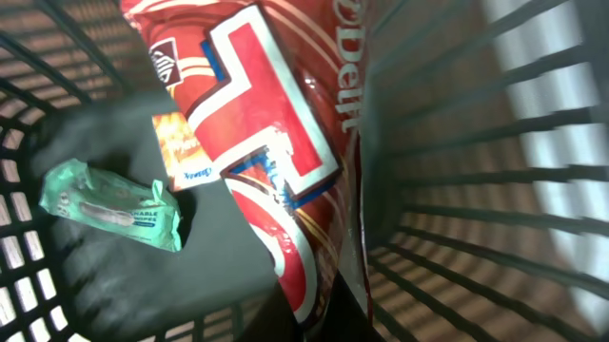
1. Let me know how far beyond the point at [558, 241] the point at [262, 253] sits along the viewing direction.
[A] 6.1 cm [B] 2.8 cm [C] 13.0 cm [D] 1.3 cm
C
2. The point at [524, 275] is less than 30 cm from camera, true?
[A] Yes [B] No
A
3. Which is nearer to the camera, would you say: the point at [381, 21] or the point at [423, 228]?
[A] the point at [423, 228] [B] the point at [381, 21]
B
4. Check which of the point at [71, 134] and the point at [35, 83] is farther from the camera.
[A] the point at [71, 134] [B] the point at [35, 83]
A
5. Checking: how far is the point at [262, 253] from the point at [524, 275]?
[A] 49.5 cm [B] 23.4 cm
B
